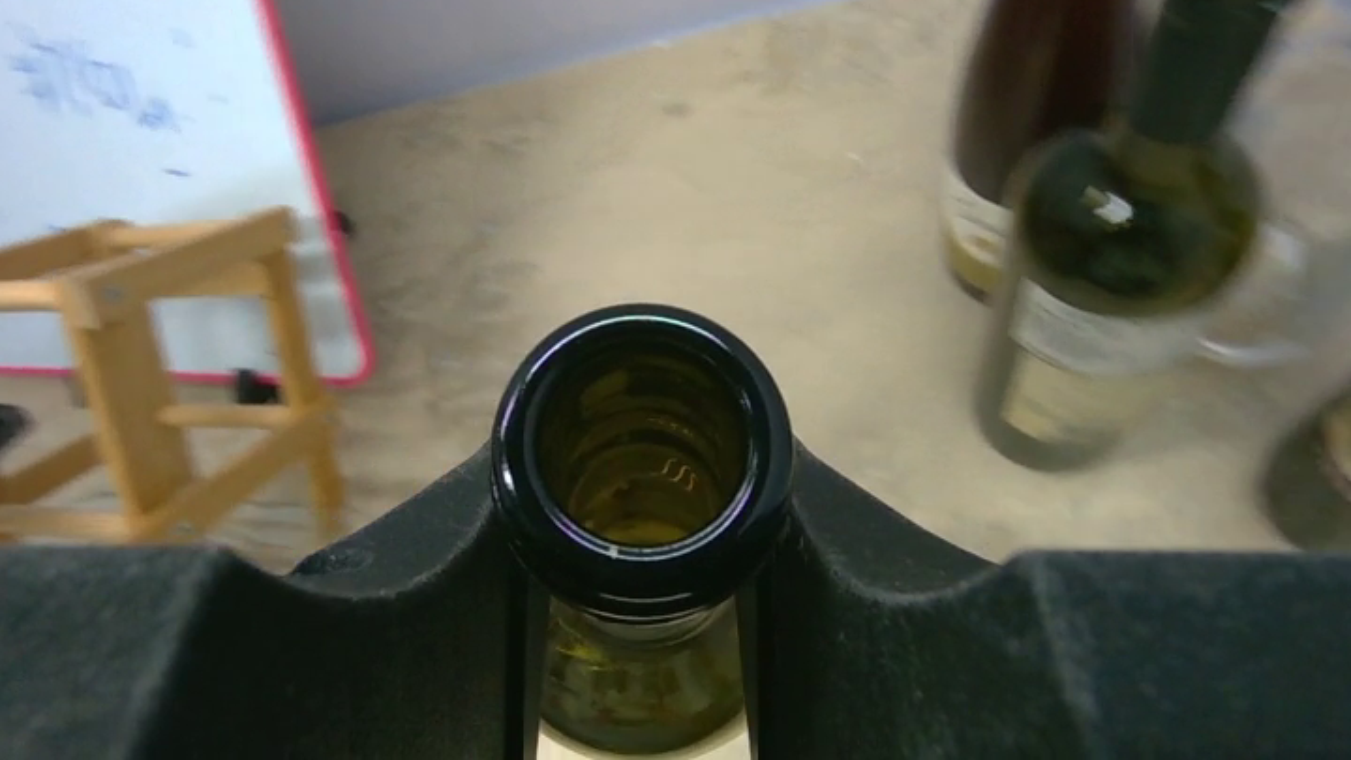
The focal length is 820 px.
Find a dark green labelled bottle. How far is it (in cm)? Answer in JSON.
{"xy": [1138, 201], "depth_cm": 23.7}
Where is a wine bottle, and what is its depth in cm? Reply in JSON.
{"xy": [640, 445], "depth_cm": 12.6}
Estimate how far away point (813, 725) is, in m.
0.08
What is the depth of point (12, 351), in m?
0.60
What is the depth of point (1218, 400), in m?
0.40
